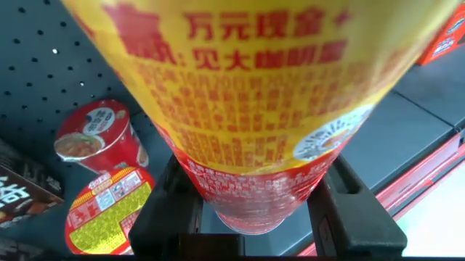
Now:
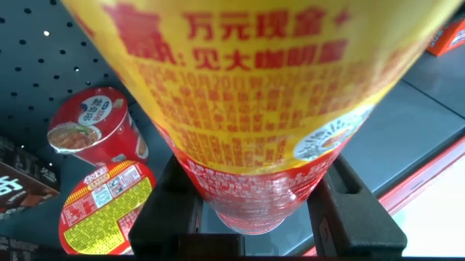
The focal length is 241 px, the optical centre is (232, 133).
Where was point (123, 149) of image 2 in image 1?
[124, 157]
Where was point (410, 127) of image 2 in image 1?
[398, 132]
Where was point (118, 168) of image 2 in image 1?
[120, 174]
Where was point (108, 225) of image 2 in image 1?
[111, 226]
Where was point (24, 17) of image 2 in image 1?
[35, 37]
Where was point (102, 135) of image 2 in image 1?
[106, 144]
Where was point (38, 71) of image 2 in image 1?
[47, 86]
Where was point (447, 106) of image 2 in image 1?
[432, 112]
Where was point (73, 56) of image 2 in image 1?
[79, 72]
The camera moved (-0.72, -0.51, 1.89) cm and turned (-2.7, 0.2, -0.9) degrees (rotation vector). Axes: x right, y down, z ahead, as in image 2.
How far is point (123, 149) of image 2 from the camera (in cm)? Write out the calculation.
In image 1: (124, 157)
Lens distortion: small
Corrected for the turn = (124, 157) rotated by (2.7, -0.2, 0.9) degrees = (123, 144)
Disparity in y = 144 − 149 = -5 px, too small to triangulate
Depth ≈ 30.2 cm
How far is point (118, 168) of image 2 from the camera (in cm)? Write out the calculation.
In image 1: (120, 174)
Lens distortion: small
Corrected for the turn = (120, 174) rotated by (2.7, -0.2, 0.9) degrees = (119, 161)
Disparity in y = 161 − 168 = -7 px, too small to triangulate
Depth ≈ 24.1 cm
